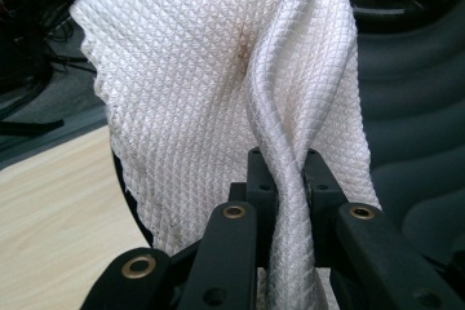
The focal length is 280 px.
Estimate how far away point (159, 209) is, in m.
0.128
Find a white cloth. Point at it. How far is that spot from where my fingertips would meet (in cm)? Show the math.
Where the fingertips would meet: at (280, 173), depth ≈ 11.4 cm
White cloth: at (227, 75), depth ≈ 14.1 cm
Forward = object depth − fingertip depth = 14.1 − 11.4 = 2.7 cm
Right of the fingertips ≈ -2.4 cm
Down from the fingertips ≈ -4.7 cm
Total distance = √(forward² + right² + down²) = √(2.7² + (-2.4)² + (-4.7)²) = 5.9 cm
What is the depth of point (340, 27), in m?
0.127
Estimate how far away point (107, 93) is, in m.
0.118
